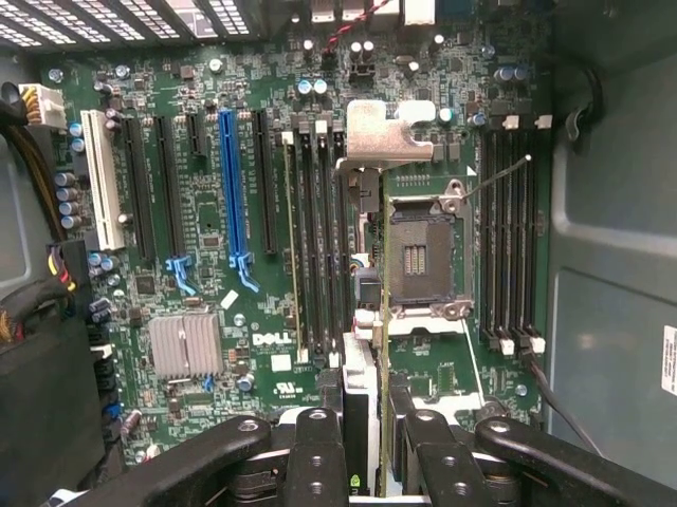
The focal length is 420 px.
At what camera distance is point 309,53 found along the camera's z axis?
0.844 feet

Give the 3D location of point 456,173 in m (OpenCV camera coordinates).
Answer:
(0.078, -0.056, 0.271)

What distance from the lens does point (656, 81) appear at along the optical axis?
18.9 centimetres

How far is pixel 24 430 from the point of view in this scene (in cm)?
20.7

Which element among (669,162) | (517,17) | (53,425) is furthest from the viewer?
(517,17)

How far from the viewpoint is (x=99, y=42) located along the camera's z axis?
0.245 meters

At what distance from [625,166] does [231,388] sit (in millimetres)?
275

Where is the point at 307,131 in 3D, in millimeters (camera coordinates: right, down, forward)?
(-18, -76, 248)

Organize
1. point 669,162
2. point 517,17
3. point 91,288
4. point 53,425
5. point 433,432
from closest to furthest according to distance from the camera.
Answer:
point 433,432
point 669,162
point 53,425
point 517,17
point 91,288

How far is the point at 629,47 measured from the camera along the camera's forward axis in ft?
0.660

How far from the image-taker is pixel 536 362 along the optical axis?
271 millimetres

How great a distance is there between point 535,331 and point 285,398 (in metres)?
0.179

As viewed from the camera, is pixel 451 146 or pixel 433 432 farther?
pixel 451 146

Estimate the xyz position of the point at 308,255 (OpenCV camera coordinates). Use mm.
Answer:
(-19, -2, 275)

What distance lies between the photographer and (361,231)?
10.76 inches

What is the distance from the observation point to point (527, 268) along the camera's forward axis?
0.279 meters

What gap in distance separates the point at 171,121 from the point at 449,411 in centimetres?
24.7

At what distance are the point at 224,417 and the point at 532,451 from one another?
0.818 ft

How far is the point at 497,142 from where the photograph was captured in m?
0.267

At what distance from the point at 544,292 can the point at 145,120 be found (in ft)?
0.941

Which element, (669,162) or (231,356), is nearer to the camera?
(669,162)

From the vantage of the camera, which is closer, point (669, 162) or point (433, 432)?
point (433, 432)

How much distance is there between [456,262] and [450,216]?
32 mm
